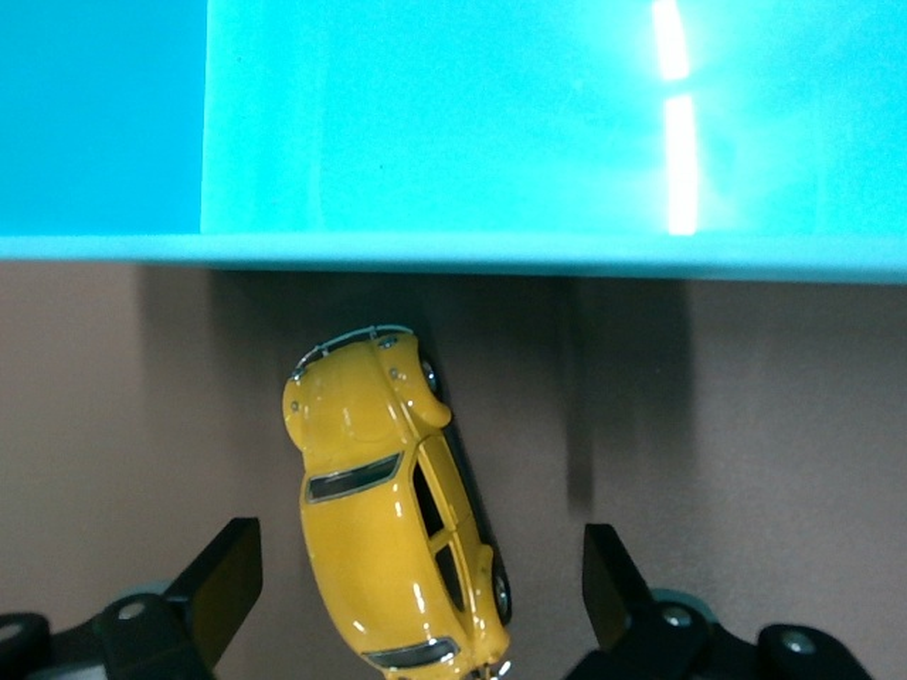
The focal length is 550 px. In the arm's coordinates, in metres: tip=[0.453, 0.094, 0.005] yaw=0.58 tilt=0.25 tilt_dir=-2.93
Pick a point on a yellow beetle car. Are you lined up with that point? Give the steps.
Yellow beetle car: pixel (384, 497)
Going straight down, the gripper lands at: (423, 553)
Gap right in the image ≈ -0.005 m
Gap up in the image ≈ 0.021 m
Image right, in the arm's axes = (cos(yaw), sin(yaw)) = (cos(0.58), sin(0.58)) = (0.836, 0.548)
Image up, in the arm's axes = (-sin(yaw), cos(yaw)) = (-0.548, 0.836)
Move = gap right × image right + gap up × image up = -0.005 × (0.836, 0.548) + 0.021 × (-0.548, 0.836) = (-0.016, 0.015) m
Goal = tip + move = (0.453, 0.094) + (-0.016, 0.015) = (0.437, 0.109) m
Distance to move = √((-0.016)² + 0.015²) = 0.022 m
Lined up (within 0.02 m)? 0.022 ≥ 0.02, so no
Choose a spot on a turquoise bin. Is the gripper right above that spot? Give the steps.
Turquoise bin: pixel (425, 140)
Going straight down, the gripper lands at: (423, 553)
Gap right in the image ≈ -0.001 m
Gap up in the image ≈ 0.128 m
Image right, in the arm's axes = (cos(yaw), sin(yaw)) = (cos(0.58), sin(0.58)) = (0.836, 0.548)
Image up, in the arm's axes = (-sin(yaw), cos(yaw)) = (-0.548, 0.836)
Move = gap right × image right + gap up × image up = -0.001 × (0.836, 0.548) + 0.128 × (-0.548, 0.836) = (-0.071, 0.106) m
Goal = tip + move = (0.453, 0.094) + (-0.071, 0.106) = (0.382, 0.200) m
Distance to move = √((-0.071)² + 0.106²) = 0.128 m
Lined up (within 0.02 m)? 0.128 ≥ 0.02, so no
